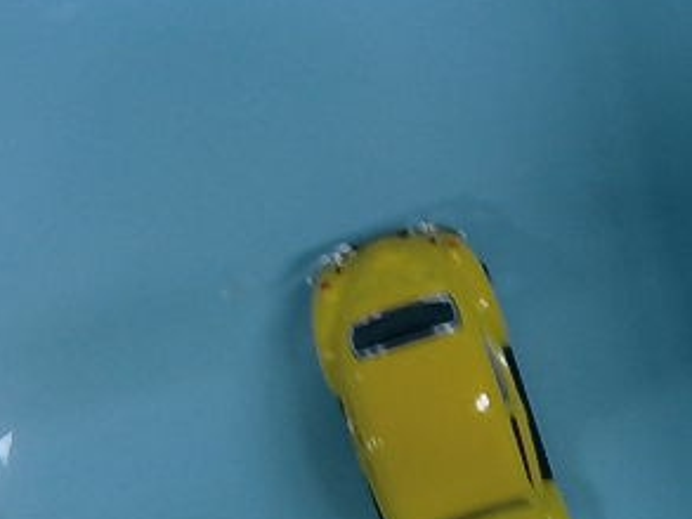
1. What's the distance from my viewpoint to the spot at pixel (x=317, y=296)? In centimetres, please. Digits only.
27.5
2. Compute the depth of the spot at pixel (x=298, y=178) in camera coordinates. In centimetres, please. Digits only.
29.3
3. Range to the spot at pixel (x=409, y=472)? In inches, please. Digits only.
10.4
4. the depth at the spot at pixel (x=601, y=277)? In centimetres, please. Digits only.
28.8
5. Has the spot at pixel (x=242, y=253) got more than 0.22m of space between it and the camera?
yes
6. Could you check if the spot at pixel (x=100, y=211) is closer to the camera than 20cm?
no
